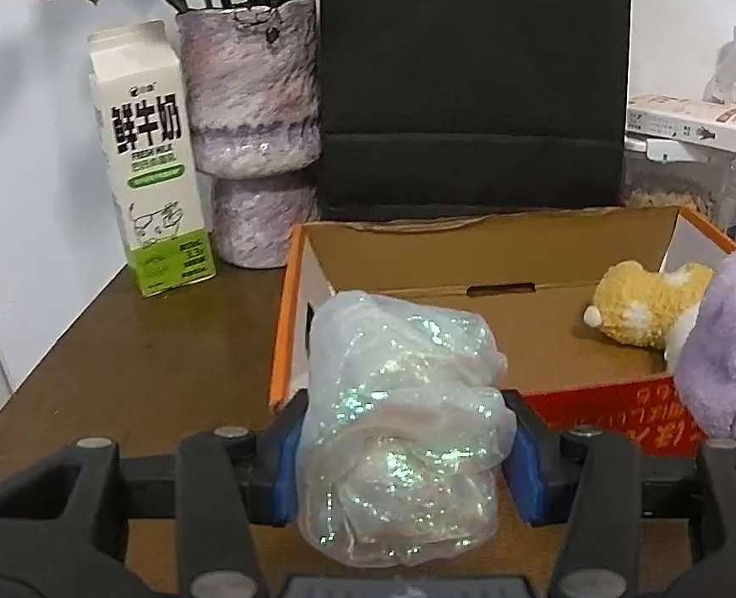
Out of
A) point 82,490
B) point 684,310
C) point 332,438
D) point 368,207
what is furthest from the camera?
point 368,207

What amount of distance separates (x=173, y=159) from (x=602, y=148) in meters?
0.358

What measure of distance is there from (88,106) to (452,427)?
665 mm

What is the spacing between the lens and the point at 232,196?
1.813 ft

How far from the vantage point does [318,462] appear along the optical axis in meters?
0.119

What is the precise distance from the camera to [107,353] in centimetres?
46.7

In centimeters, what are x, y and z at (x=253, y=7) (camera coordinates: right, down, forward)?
(-9.4, -22.9, 45.8)

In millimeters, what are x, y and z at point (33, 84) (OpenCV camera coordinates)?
(-398, -242, 636)

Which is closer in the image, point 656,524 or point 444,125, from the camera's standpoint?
point 656,524

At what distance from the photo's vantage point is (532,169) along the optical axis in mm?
502

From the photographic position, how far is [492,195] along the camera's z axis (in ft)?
1.704

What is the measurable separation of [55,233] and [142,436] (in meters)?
0.459

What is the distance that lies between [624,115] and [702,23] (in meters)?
0.183

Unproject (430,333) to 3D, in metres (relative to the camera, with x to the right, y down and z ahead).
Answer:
(0.013, 0.007, 0.131)

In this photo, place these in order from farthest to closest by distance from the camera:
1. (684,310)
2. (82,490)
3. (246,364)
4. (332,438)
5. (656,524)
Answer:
(246,364) → (684,310) → (656,524) → (332,438) → (82,490)

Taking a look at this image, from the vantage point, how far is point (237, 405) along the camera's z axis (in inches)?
16.02

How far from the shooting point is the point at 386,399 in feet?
0.385

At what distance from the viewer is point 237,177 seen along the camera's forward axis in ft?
1.719

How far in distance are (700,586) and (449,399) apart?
6.8 centimetres

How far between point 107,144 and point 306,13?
0.198m

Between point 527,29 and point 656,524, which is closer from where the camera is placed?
point 656,524

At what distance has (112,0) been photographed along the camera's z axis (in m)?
0.580

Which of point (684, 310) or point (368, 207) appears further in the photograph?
point (368, 207)
